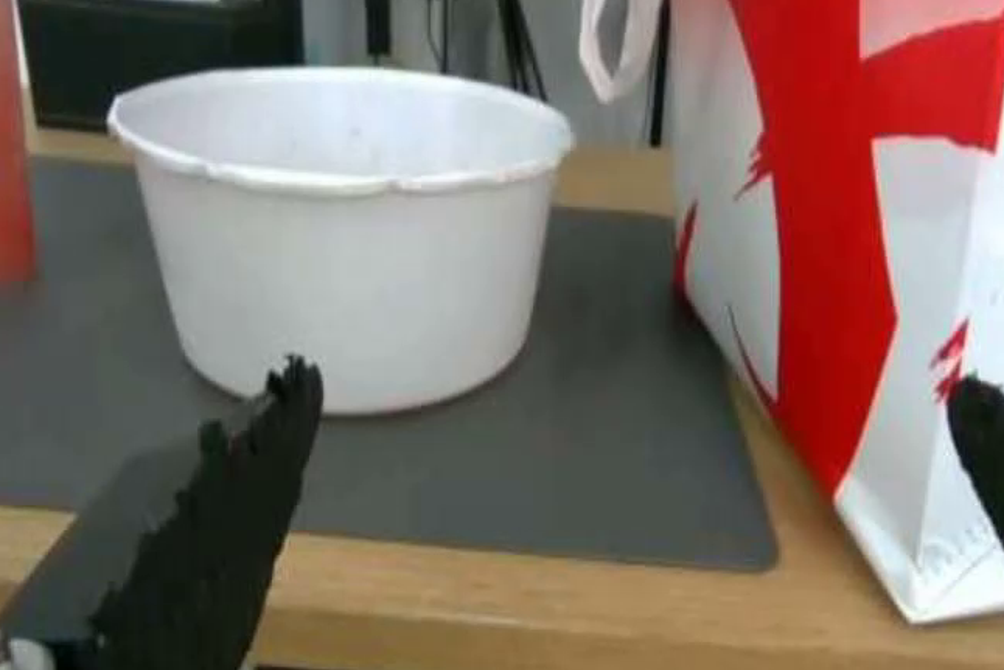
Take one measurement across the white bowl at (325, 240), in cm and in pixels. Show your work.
True size ≈ 17.9 cm
Opposite edges: (154, 240), (543, 240)
Apparent size = 543 - 154 = 389 px
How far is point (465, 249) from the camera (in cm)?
33.4
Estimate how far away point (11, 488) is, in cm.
29.7
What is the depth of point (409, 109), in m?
0.50
